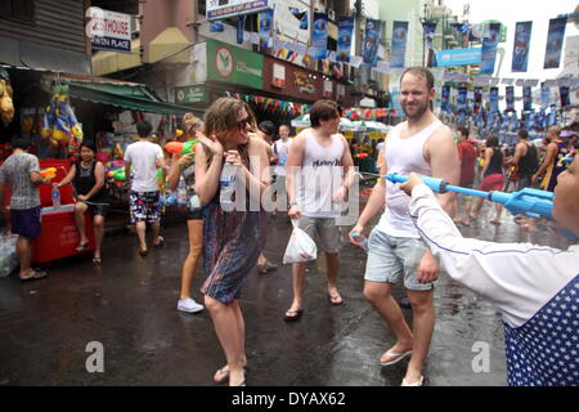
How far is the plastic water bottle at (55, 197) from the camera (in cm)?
571.1
